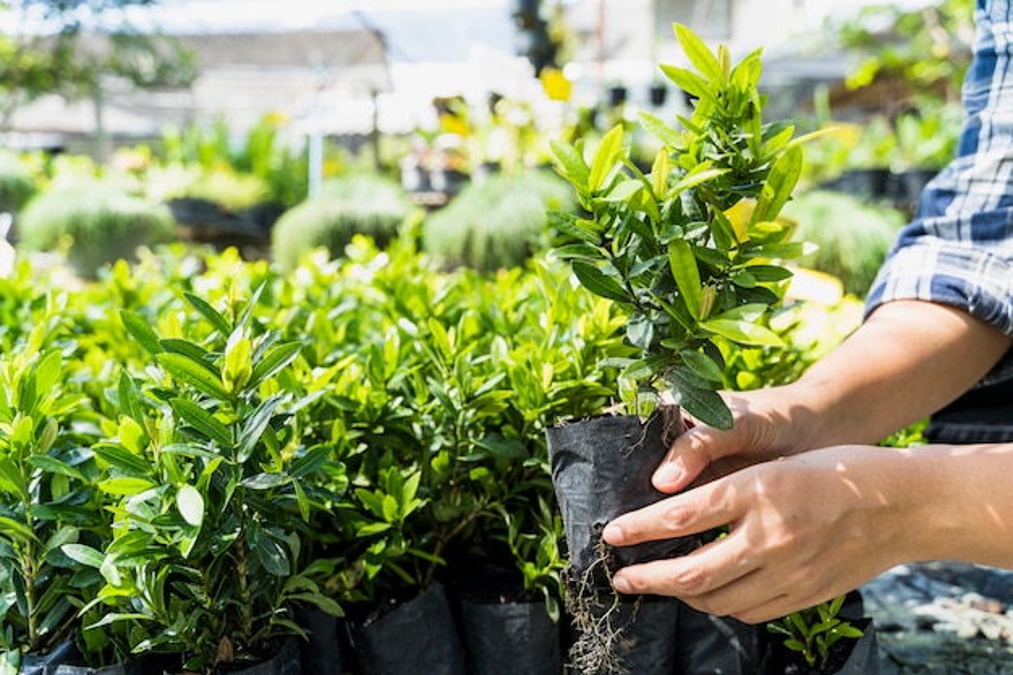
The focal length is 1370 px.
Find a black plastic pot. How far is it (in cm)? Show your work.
Position in the image: (609, 488)
Endpoints: (599, 590), (617, 416)
Size in pixels = √((617 - 599)² + (590 - 416)²) = 175 px
Real size ≈ 8.9 cm
Distance = focal length × real size / size in pixels = 1370 × 8.9 / 175 = 69.7 cm
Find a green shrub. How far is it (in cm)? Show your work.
Position in the image: (93, 224)
Endpoints: (20, 222), (175, 225)
Size in pixels = √((175 - 20)² + (225 - 222)²) = 155 px
Real size ≈ 38.6 cm
Distance = focal length × real size / size in pixels = 1370 × 38.6 / 155 = 341.2 cm
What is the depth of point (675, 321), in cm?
69.5
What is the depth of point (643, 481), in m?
0.70
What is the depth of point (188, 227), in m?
4.02
